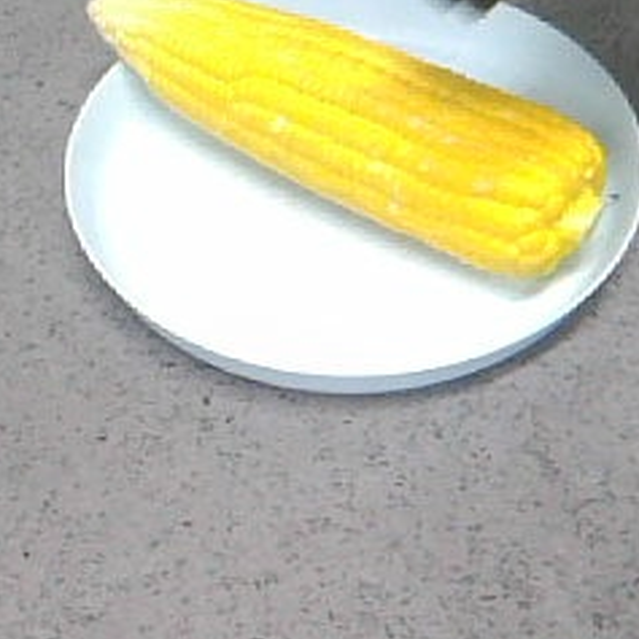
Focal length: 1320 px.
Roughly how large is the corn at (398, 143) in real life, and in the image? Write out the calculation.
Actual size ≈ 17.5 cm
Edges: (98, 28), (594, 218)
Apparent size = √((594 - 98)² + (218 - 28)²) = 531 px
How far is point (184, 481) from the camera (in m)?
0.373
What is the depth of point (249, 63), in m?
0.406
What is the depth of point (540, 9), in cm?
48.3
